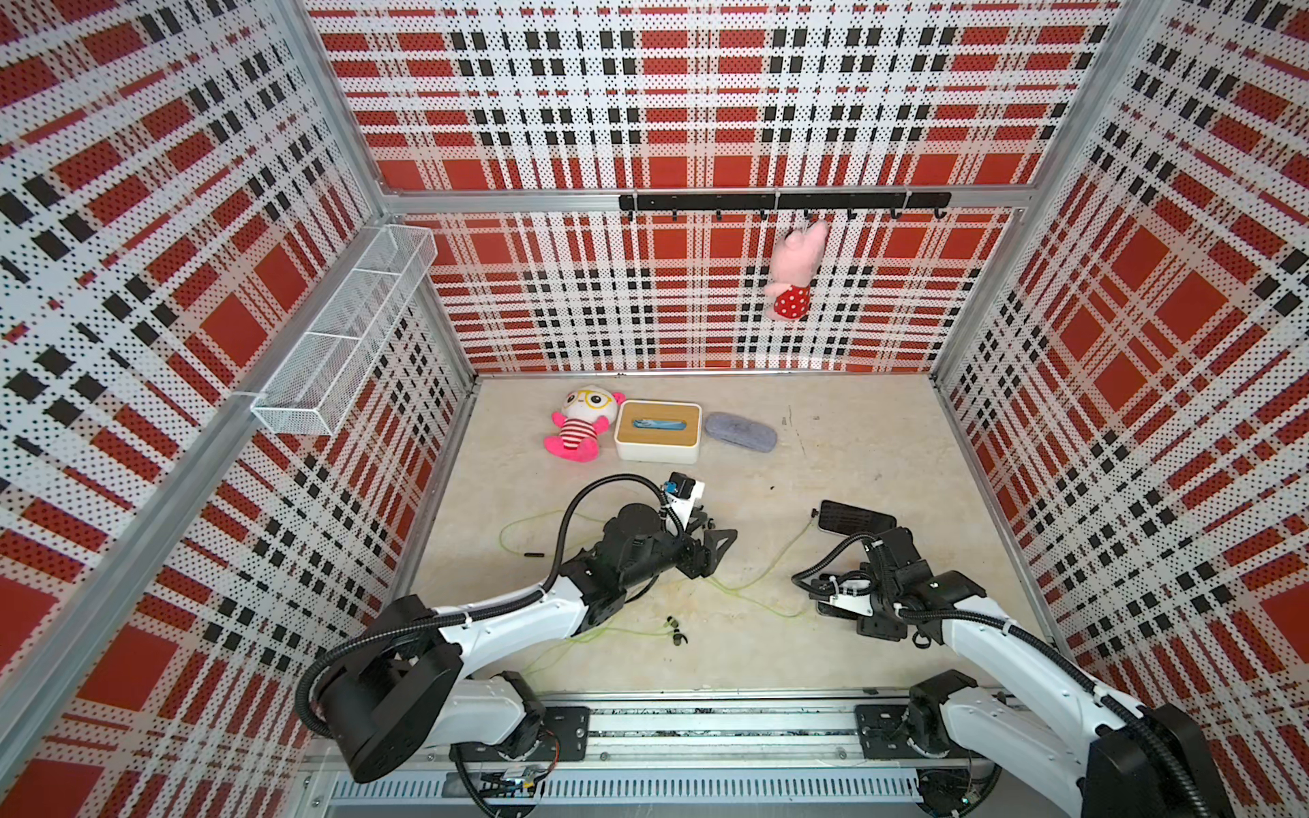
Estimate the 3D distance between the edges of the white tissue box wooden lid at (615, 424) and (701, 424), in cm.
18.6
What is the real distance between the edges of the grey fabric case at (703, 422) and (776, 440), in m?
0.163
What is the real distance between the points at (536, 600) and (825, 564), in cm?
38.3
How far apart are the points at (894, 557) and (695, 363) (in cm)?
74.3
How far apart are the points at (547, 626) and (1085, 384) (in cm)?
91.0
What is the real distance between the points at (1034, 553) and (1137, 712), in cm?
59.8
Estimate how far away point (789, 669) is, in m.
0.811
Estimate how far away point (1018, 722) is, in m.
0.560
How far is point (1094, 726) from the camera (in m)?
0.428
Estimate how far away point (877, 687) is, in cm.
81.0
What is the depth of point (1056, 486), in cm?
89.5
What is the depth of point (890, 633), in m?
0.761
